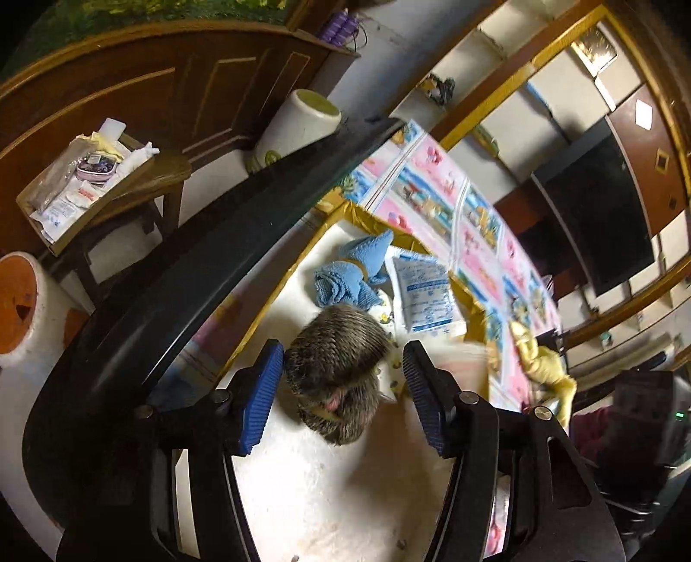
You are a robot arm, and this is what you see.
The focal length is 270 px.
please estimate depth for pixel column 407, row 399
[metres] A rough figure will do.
0.19 metres
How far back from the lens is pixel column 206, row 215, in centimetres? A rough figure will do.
18 centimetres
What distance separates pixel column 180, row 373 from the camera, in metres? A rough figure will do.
0.12 metres
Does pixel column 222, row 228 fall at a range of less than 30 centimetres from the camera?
yes
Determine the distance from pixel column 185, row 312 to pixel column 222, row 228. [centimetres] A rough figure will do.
7 centimetres
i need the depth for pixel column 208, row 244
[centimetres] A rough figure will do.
16 centimetres
